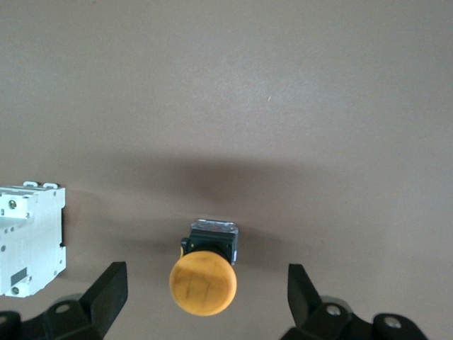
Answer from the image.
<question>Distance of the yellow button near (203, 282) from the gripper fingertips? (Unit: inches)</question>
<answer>0.4 inches away.</answer>
